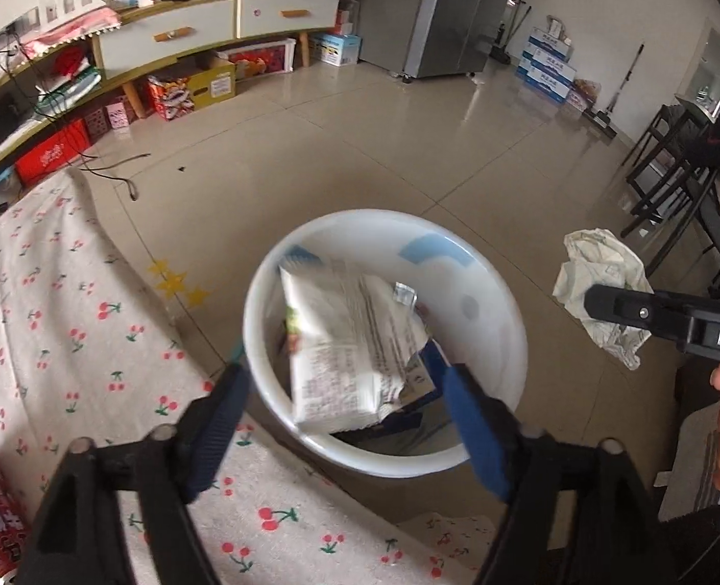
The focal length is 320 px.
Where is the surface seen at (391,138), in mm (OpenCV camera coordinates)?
(101, -469, 874)

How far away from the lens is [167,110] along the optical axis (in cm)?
73.6

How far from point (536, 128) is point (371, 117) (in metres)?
0.978

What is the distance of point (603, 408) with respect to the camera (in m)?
0.532

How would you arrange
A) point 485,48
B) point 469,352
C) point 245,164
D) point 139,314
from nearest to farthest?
point 139,314 < point 469,352 < point 245,164 < point 485,48

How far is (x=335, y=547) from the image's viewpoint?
4.33 inches

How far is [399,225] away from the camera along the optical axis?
24.7 cm

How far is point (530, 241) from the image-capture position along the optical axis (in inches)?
29.30

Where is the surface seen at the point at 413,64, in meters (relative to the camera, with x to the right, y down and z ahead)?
(0.247, -0.998, 1.103)

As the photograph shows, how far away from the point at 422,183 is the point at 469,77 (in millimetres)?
1377

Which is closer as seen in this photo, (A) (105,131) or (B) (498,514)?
(B) (498,514)

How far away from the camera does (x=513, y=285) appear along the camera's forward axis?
0.650 metres

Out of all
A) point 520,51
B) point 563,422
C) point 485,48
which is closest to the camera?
point 563,422

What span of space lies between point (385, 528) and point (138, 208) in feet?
2.472

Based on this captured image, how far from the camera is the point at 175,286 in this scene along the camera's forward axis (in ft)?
1.634

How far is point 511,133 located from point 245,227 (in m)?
1.172

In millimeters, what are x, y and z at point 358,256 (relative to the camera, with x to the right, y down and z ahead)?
(-1, -31, 266)

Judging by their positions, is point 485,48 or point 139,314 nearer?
point 139,314

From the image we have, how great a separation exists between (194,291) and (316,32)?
1.350 m

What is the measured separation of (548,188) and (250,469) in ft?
3.872

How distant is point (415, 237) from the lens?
252 mm

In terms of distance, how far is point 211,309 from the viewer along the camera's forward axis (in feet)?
1.610

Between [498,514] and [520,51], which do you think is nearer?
[498,514]
